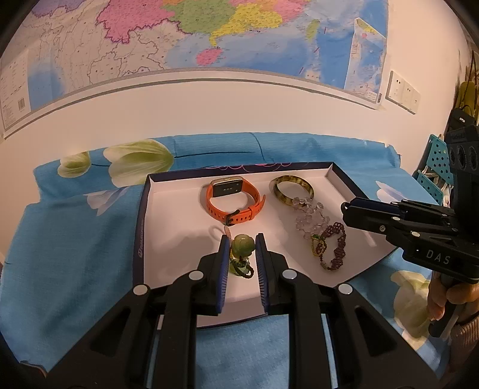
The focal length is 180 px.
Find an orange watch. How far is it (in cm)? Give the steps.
Pixel: (223, 187)
Endpoints: (210, 184), (254, 217)
Apparent size = √((254 - 210)² + (217 - 184)²) = 55 px
True size ≈ 6.7 cm
Depth = focal length · true size / apparent size = 180 · 6.7 / 55 = 21.9 cm
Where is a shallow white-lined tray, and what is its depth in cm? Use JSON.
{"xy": [182, 232], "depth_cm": 19.1}
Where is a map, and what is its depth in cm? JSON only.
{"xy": [295, 43], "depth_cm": 22.3}
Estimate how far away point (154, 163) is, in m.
0.276
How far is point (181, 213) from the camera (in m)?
0.210
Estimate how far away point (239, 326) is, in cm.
12.6
